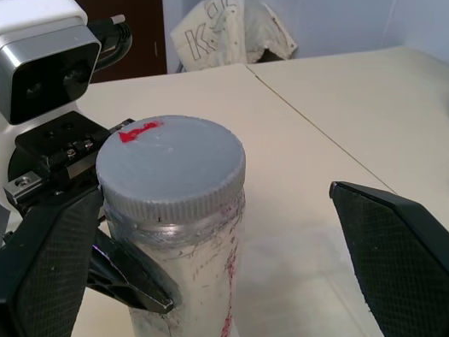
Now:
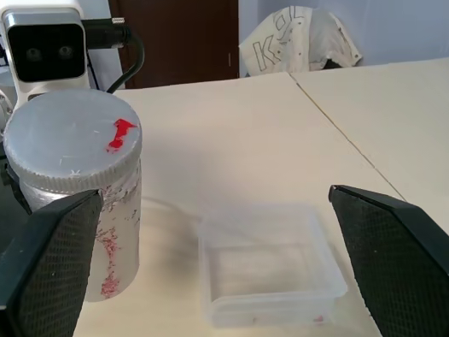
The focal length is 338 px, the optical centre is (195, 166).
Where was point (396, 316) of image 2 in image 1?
on the gripper
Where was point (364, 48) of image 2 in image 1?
[298, 37]
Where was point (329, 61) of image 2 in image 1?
[266, 50]
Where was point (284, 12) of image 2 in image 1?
[216, 0]
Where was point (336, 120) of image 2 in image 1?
[304, 113]
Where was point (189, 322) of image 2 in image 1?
out of view
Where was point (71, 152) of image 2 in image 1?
moved
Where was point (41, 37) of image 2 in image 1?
moved
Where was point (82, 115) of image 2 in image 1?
moved
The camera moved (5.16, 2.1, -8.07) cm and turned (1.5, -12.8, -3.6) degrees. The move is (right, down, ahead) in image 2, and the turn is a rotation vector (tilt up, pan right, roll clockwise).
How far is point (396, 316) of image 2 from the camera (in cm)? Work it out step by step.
In image 1: it moves with the camera, so can't triangulate
Depth by eye ≈ 7.1 cm
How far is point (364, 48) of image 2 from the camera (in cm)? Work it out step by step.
In image 1: (298, 37)
Lens distortion: small
Corrected for the turn = (298, 37) rotated by (-1.5, 12.8, 3.6) degrees = (395, 44)
Disparity in x = 395 - 364 = 31 px
Pixels from centre = 395 - 195 = 200 px
Depth = (focal length · move right - pixels from centre · move ahead) / disparity = (338 · 5.16 - 200 · (-8.07)) / 31 = (1744.08 - (-1614)) / 31 = 3358.08 / 31 = 108.3 cm
